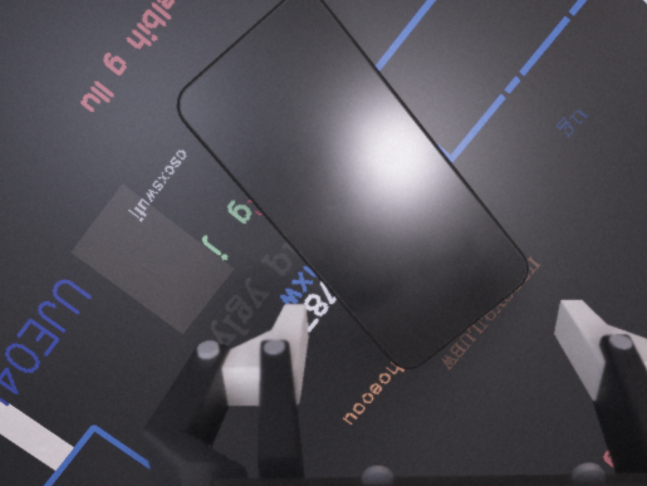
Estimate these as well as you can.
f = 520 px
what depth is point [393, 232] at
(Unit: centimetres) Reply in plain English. The range from the camera to point [393, 232] is 21.0 cm.
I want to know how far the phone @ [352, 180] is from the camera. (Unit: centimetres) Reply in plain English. In this image, the depth of the phone @ [352, 180] is roughly 20.7 cm.
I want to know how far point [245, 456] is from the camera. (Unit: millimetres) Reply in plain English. Along the camera's viewing axis, point [245, 456] is 235 mm out.
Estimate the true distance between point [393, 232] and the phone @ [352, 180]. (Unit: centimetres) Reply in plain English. The Euclidean distance from point [393, 232] to the phone @ [352, 180] measures 2.7 cm.
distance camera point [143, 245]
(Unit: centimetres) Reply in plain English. Point [143, 245] lies at roughly 22.2 cm from the camera.
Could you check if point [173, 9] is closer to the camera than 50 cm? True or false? True
